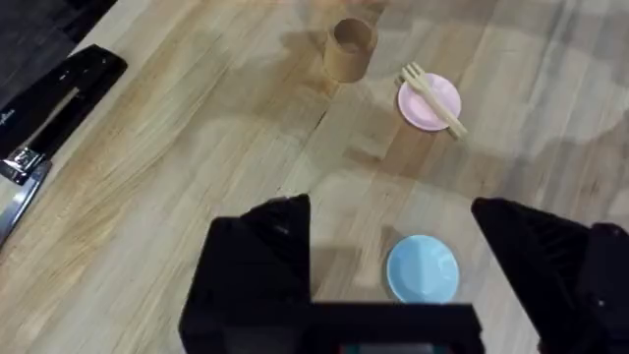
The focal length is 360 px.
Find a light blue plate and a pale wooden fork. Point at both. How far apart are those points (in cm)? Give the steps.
Light blue plate: pixel (423, 266), depth ≈ 39.6 cm
Pale wooden fork: pixel (414, 74), depth ≈ 45.2 cm
Gap across the image ≈ 23.0 cm
Depth gap = 45.2 - 39.6 = 5.6 cm
Straight-line distance = √(gap across the image² + depth gap²) = √(23.0² + 5.6²) = 23.7 cm
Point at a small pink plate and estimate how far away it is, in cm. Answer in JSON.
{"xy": [416, 109], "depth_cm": 45.0}
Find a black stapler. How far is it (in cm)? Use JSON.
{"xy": [46, 111], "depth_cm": 38.4}
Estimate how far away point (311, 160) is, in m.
0.43
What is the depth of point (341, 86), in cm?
45.9
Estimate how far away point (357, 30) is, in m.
0.43
